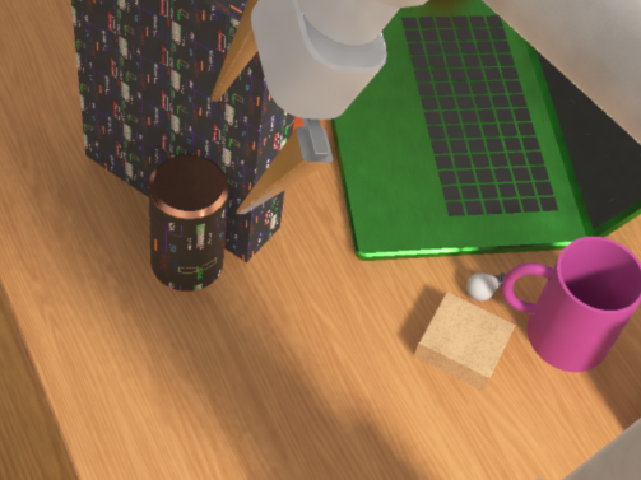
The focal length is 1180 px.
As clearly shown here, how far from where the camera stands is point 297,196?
1141mm

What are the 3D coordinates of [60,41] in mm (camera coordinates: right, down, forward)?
(-266, -204, 1220)

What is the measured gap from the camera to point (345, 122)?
1184 mm

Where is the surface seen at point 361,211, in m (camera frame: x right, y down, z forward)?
(0.039, -0.027, 1.123)

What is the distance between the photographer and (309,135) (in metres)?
0.721

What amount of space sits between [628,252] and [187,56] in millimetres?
410

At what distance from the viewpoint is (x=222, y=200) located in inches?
38.63

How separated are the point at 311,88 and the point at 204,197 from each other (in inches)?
11.94

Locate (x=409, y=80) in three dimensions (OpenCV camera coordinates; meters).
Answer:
(0.092, -0.165, 1.225)

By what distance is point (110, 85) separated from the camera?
3.366ft

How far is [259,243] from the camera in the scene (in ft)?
3.579

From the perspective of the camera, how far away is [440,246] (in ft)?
3.643

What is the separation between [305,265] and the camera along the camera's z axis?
3.598 feet

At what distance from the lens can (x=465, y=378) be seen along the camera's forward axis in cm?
104.0
